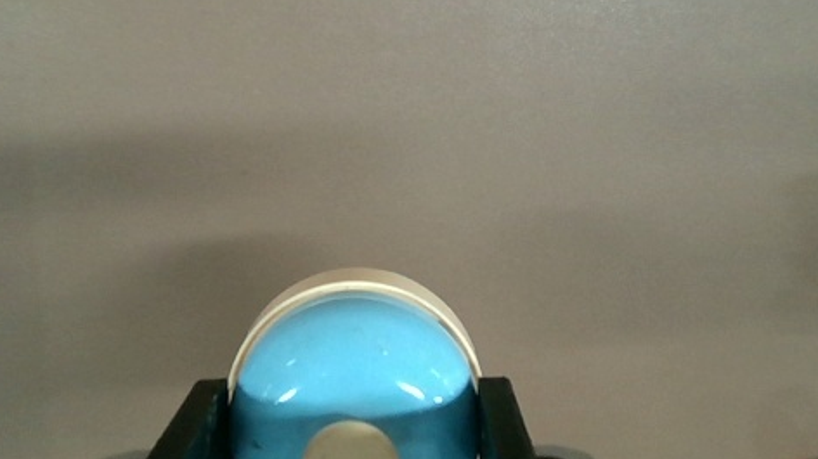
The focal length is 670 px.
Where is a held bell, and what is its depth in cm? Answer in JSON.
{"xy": [354, 426], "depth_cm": 13.3}
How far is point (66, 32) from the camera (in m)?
0.279
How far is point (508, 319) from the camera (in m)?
0.309
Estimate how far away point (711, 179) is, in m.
0.306
